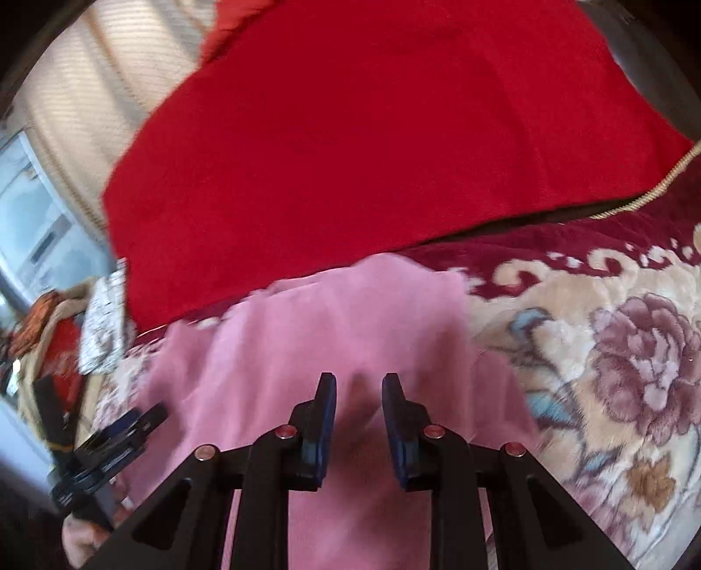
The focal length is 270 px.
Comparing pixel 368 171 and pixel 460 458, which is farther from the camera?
pixel 368 171

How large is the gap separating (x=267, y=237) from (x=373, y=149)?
0.197m

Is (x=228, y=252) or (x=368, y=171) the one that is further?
(x=228, y=252)

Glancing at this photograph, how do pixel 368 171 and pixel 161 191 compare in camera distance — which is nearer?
pixel 368 171

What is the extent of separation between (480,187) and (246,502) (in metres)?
0.324

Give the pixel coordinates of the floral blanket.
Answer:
(614, 351)

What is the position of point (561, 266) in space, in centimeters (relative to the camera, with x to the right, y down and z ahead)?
(17.8, -3.6, 18.1)

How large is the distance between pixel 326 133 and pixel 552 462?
40.9cm

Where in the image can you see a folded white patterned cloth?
[105,320]

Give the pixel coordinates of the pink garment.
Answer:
(307,333)

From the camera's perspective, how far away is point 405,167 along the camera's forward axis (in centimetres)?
28.4

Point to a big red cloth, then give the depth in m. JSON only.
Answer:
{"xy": [373, 132], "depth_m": 0.284}

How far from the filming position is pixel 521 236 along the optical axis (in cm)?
22.4

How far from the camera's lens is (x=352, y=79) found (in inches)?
10.50

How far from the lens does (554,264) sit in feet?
0.608

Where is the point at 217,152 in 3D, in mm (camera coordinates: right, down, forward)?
(-241, -273, 368)

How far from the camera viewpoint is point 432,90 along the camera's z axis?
0.239 m

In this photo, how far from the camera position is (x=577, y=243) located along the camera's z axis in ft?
0.610

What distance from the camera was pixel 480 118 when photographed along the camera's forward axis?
0.230m

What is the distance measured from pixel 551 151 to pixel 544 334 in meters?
0.228

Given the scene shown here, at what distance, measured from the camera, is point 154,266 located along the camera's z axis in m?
0.496
